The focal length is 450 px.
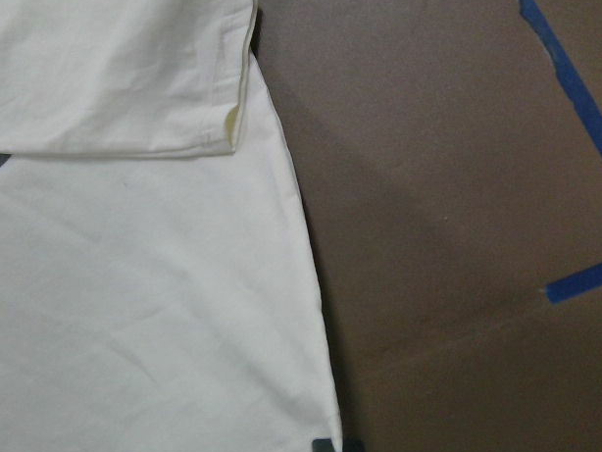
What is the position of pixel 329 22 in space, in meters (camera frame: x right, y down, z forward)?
(0.017, -0.122, 0.270)

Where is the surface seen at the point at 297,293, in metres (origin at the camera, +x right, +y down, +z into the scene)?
(-0.002, 0.037, 0.245)

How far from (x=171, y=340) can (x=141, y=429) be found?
53 mm

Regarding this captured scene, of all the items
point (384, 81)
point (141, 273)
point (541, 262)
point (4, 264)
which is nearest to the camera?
point (541, 262)

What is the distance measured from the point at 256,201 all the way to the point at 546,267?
0.519 ft

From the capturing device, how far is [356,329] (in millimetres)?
246

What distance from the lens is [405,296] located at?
0.797 feet

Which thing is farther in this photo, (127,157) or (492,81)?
(127,157)

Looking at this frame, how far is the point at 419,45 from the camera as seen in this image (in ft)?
0.842

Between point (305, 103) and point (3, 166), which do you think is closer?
point (305, 103)

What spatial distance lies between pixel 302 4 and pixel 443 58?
0.302 feet

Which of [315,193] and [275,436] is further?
[315,193]

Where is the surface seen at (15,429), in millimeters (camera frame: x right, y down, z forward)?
(-180, 129, 285)

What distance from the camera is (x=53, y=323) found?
288 millimetres

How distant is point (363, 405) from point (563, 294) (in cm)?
11.6

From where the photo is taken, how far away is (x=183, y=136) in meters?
0.282

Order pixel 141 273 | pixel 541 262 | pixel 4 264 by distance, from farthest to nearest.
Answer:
pixel 4 264
pixel 141 273
pixel 541 262

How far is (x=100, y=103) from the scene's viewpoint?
29.9 centimetres

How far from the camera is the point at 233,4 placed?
28.4 centimetres

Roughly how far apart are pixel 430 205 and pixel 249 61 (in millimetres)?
139

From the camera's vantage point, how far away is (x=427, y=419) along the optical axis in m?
0.233

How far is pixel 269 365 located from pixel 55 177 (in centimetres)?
19.0

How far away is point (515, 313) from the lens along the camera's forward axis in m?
0.230
